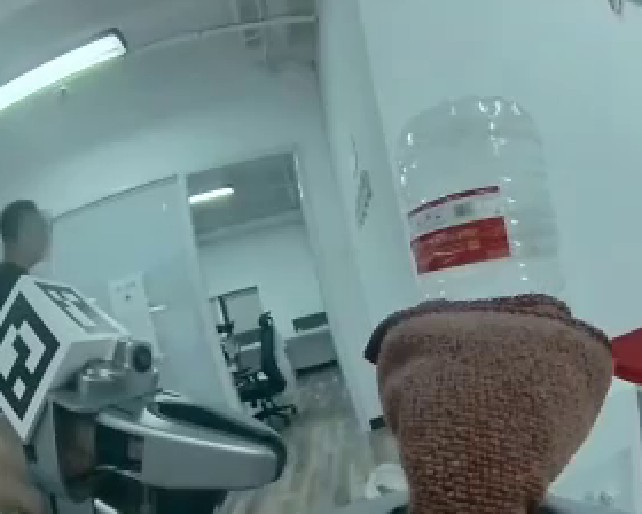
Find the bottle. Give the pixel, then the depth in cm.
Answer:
(478, 221), 42.9 cm

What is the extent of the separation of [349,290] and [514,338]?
263.1 centimetres

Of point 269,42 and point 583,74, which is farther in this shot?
point 269,42

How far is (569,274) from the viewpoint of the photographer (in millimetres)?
813

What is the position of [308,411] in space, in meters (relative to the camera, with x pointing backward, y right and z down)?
(-3.680, -0.216, 1.646)

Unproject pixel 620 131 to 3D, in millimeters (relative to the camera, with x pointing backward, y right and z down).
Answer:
(-867, 948, -490)

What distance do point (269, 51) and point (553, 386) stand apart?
3.396 metres

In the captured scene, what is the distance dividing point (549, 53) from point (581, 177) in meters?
0.442

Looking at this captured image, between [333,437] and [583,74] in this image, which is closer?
[583,74]

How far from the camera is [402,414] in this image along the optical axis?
77mm

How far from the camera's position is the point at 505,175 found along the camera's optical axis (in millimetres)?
427

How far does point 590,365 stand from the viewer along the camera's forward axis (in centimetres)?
6.6

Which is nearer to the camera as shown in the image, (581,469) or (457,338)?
(457,338)

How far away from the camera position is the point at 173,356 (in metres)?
2.845

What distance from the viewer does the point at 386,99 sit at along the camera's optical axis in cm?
89.3

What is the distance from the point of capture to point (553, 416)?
0.059 m

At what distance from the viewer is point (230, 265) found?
221.69 inches

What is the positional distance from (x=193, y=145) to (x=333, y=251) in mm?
1438
